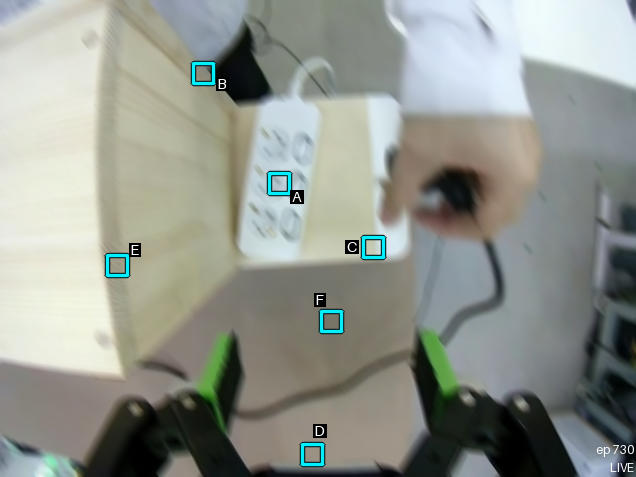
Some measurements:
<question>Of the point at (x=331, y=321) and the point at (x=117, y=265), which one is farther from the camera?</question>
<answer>The point at (x=331, y=321).</answer>
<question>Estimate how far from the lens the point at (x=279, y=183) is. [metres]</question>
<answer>0.380 m.</answer>
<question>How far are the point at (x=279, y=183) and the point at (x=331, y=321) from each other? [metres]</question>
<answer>0.215 m.</answer>
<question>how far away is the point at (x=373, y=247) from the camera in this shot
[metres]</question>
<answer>0.429 m.</answer>
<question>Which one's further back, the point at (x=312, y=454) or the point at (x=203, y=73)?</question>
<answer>The point at (x=312, y=454).</answer>
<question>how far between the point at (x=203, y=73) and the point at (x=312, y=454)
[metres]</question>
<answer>0.556 m.</answer>
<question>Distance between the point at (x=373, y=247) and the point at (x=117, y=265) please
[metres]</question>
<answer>0.321 m.</answer>
